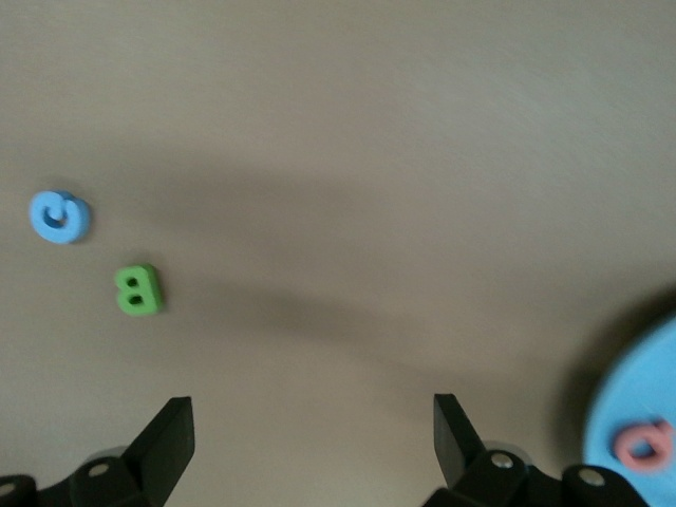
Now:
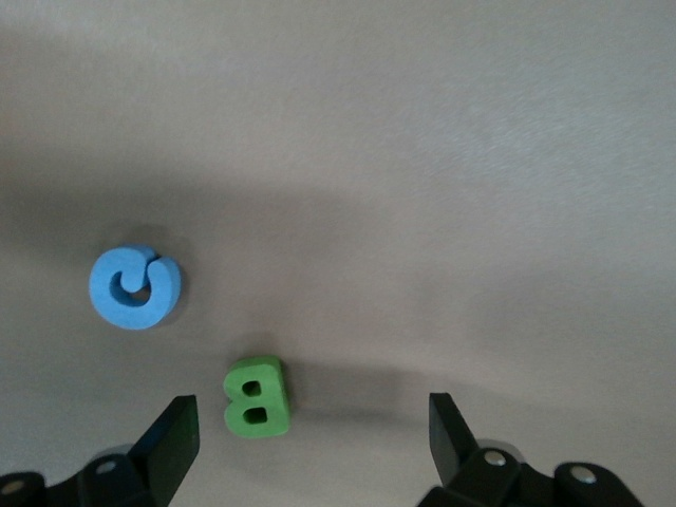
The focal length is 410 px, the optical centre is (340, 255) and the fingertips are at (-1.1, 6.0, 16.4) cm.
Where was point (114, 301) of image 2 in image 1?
[44, 224]
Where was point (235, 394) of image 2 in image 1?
[121, 285]
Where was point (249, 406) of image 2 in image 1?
[131, 293]
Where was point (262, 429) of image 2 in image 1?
[140, 309]
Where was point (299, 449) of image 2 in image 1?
[169, 327]
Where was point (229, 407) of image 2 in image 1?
[118, 292]
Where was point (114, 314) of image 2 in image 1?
[45, 232]
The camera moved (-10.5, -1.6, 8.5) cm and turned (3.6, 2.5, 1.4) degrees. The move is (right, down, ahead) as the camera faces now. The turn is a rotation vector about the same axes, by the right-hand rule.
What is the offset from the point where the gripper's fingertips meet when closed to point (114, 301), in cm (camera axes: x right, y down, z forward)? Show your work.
Same point in image 1: (44, 224)
Lens distortion: small
Without the rotation = (44, 224) rotated by (-3.6, -2.5, -1.4) degrees = (16, 257)
Shift in x = 16 - 114 = -98 px
Pixels from centre = 16 - 340 = -324 px
Depth = (focal length · move right - pixels from centre · move ahead) / shift = (410 · (-10.5) - (-324) · 8.5) / (-98) = (-4305 - (-2754)) / (-98) = -1551 / (-98) = 15.8 cm
Right of the camera = (x - centre x) · depth / focal length = (114 - 340) · 15.8 / 410 = -8.7 cm
Down from the camera = (y - centre y) · depth / focal length = (301 - 255) · 15.8 / 410 = 1.8 cm
Offset = (right, down, depth) - fingertips = (-8.7, 1.8, 15.8) - (-1.1, 6.0, 16.4) = (-7.6, -4.2, -0.6) cm
Would the fingertips close on that exact spot? no
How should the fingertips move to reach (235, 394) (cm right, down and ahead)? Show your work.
Same point in image 1: (121, 285)
Lens distortion: small
Without the rotation = (121, 285) rotated by (-3.6, -2.5, -1.4) degrees = (97, 318)
Shift in x = 97 - 235 = -138 px
Pixels from centre = 97 - 340 = -243 px
Depth = (focal length · move right - pixels from centre · move ahead) / shift = (410 · (-10.5) - (-243) · 8.5) / (-138) = (-4305 - (-2065.5)) / (-138) = -2239.5 / (-138) = 16.2 cm
Right of the camera = (x - centre x) · depth / focal length = (235 - 340) · 16.2 / 410 = -4.1 cm
Down from the camera = (y - centre y) · depth / focal length = (394 - 255) · 16.2 / 410 = 5.5 cm
Offset = (right, down, depth) - fingertips = (-4.1, 5.5, 16.2) - (-1.1, 6.0, 16.4) = (-3.0, -0.5, -0.2) cm
Would the fingertips close on that exact spot? maybe
